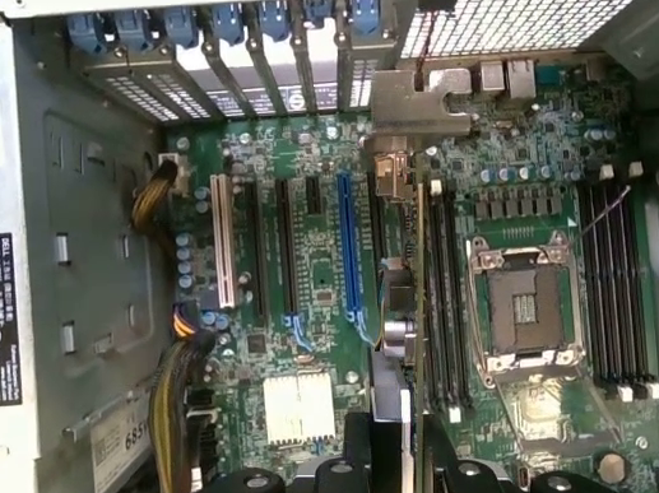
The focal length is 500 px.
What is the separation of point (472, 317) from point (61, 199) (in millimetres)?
249

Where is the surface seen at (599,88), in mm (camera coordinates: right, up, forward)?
(188, 110, 335)

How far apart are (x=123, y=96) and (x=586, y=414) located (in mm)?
350

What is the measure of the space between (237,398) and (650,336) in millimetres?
284

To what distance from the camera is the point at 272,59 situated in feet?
0.790

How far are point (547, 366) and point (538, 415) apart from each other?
0.114 feet

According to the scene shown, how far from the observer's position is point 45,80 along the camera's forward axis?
21.3 cm

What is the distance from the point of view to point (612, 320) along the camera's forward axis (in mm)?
331

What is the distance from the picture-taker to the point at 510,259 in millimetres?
334

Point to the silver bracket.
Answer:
(421, 103)

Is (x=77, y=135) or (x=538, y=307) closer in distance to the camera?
(x=77, y=135)

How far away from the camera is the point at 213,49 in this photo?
230mm

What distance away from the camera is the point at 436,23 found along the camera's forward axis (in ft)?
0.761

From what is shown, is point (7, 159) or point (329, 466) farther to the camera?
point (7, 159)

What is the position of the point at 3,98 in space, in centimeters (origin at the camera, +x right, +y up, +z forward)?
(-12.3, 5.6, 19.2)

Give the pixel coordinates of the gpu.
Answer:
(395, 345)

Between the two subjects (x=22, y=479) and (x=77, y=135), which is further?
(x=77, y=135)

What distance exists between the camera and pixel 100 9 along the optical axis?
18.7 cm

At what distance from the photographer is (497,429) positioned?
13.08 inches
